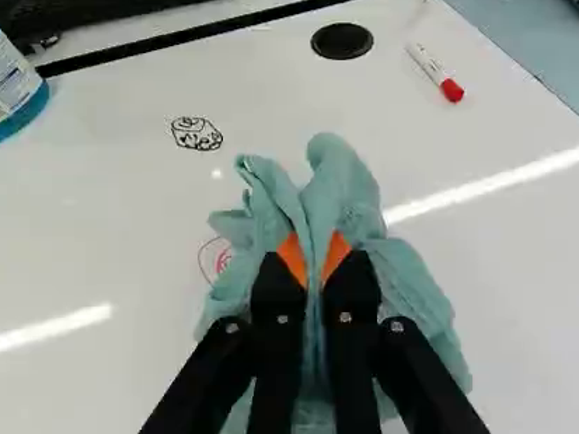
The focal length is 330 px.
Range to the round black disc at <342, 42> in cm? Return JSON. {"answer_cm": 45.0}
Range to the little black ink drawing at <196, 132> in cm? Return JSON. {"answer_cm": 39.8}
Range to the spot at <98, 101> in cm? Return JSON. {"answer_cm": 44.4}
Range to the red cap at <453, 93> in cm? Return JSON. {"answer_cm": 36.7}
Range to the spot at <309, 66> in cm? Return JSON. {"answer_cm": 43.6}
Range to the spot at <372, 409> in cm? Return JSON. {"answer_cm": 9.9}
